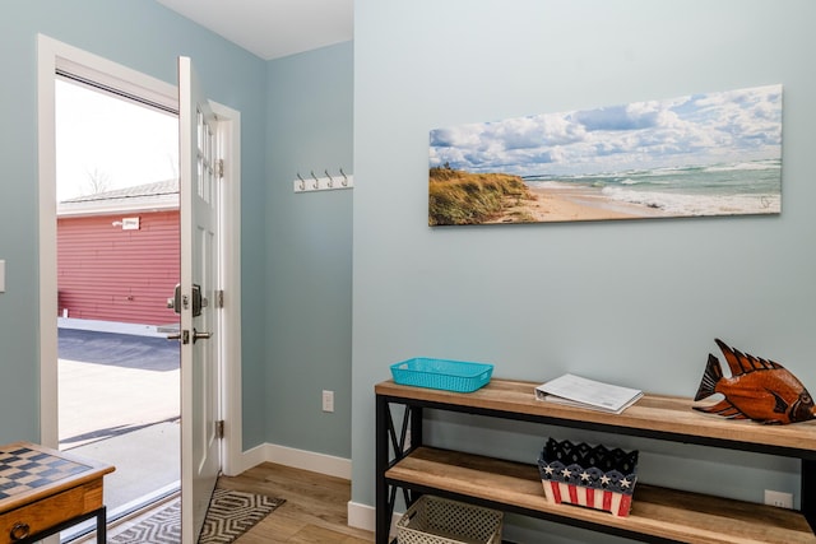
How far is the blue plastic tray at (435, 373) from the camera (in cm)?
186.7
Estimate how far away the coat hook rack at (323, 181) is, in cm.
291.8
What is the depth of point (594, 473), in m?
1.56
